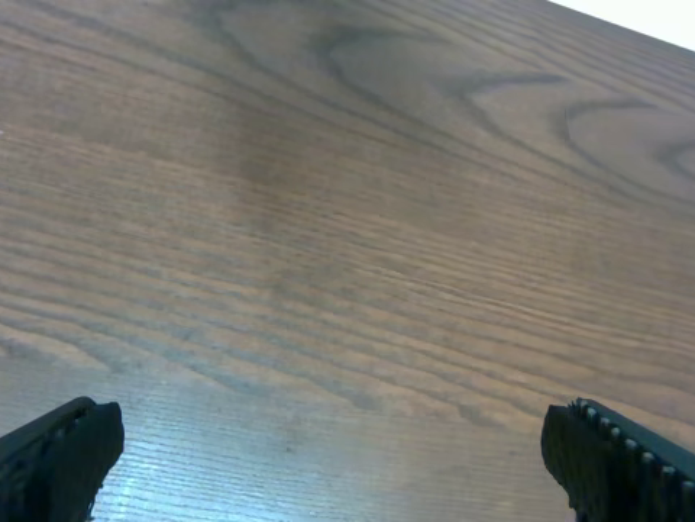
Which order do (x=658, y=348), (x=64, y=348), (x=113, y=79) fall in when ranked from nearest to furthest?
(x=64, y=348), (x=113, y=79), (x=658, y=348)

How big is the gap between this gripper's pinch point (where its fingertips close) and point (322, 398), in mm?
236

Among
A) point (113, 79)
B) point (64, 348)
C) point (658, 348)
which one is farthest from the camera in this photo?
point (658, 348)

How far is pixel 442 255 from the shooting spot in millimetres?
354

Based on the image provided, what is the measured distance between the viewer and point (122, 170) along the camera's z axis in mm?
307

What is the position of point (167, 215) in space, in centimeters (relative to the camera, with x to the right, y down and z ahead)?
(-12.1, -3.1, 31.1)

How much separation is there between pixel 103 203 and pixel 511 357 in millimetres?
310

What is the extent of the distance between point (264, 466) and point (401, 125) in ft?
0.857

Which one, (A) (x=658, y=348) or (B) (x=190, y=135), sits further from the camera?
(A) (x=658, y=348)

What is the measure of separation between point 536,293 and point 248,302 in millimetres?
220

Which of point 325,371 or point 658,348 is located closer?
point 325,371

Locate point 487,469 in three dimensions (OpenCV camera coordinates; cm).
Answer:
(10.2, 15.3, 34.6)

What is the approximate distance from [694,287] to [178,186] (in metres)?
0.426

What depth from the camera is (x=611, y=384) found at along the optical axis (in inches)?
14.85

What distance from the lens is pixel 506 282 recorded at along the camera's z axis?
0.364 meters

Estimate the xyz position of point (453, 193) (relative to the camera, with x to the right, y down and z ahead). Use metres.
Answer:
(0.081, -0.051, 0.361)

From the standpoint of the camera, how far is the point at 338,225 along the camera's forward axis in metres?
0.337

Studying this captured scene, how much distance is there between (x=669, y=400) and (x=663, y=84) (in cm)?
27.2

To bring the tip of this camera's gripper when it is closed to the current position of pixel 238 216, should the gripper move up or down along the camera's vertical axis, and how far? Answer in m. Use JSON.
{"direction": "up", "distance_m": 0.064}

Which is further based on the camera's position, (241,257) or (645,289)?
(645,289)

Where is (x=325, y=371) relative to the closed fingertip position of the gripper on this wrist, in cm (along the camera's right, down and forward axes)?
(-1.3, 4.3, 23.0)

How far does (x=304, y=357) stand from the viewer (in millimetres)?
323

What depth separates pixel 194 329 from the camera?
308 mm

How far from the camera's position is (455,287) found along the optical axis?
0.354m

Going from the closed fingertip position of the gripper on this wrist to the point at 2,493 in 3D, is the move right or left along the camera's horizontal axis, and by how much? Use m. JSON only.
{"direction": "left", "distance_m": 0.043}

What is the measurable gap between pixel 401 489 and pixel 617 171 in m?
0.309

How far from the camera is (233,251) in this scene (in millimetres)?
319
